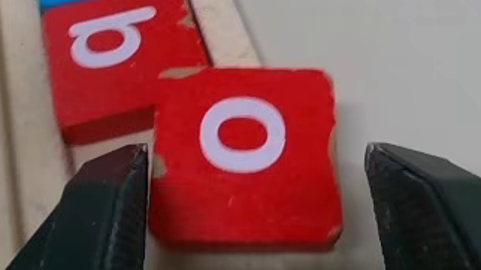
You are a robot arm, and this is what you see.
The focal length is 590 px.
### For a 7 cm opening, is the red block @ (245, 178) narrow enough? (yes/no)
yes

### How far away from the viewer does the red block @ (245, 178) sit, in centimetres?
9.8 cm

